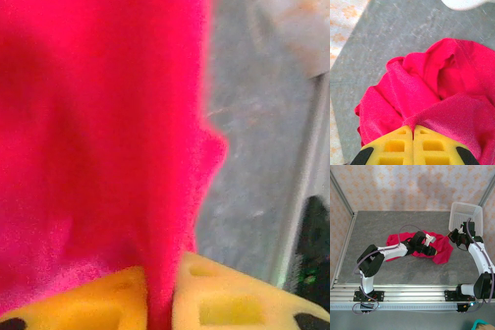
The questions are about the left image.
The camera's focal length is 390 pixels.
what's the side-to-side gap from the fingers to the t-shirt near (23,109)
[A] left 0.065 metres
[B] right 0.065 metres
A
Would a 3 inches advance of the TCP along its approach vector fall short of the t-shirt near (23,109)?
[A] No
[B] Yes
B
